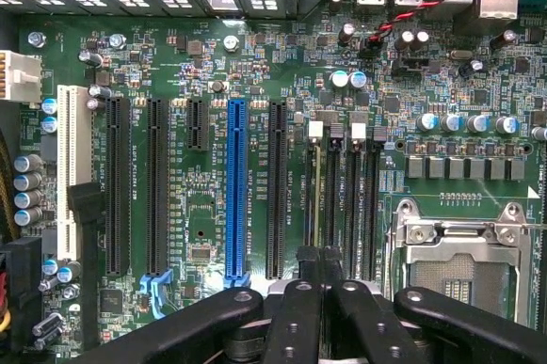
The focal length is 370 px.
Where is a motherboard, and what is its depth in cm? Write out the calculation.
Position in the image: (239, 142)
Endpoints: (42, 179), (545, 165)
Apparent size = √((545 − 42)² + (179 − 165)²) = 503 px
Real size ≈ 26.4 cm
Depth = focal length × real size / apparent size = 370 × 26.4 / 503 = 19.4 cm
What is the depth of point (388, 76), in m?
0.19
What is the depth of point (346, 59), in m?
0.19
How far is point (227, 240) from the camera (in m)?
0.19
